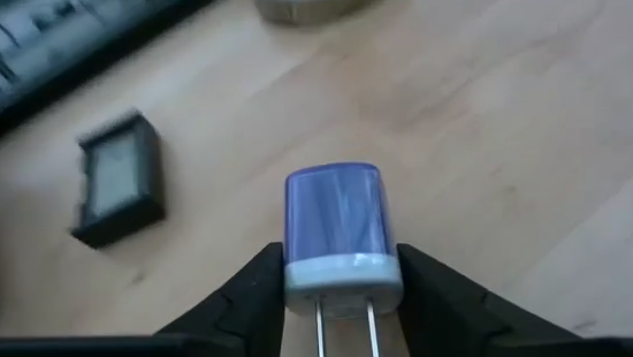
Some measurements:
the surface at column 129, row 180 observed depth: 15.6 centimeters
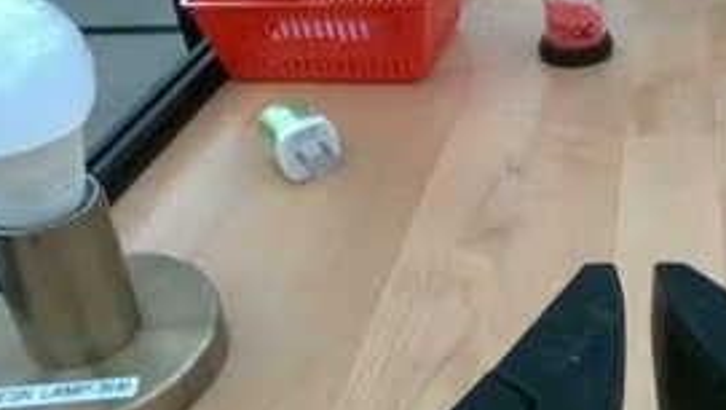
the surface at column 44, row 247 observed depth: 31.5 centimeters
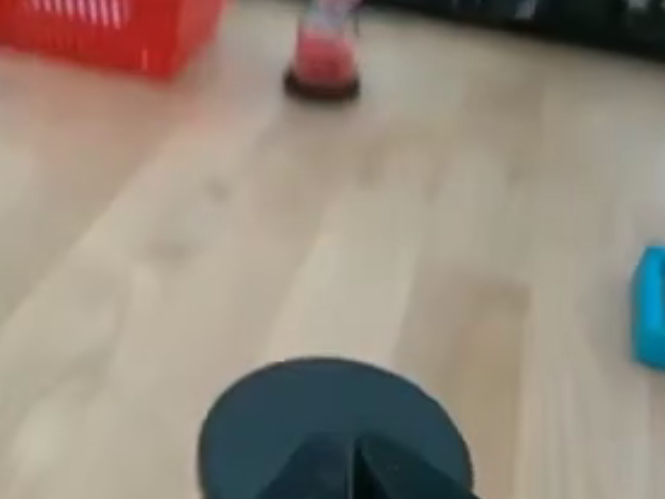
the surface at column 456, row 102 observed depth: 47.6 centimeters
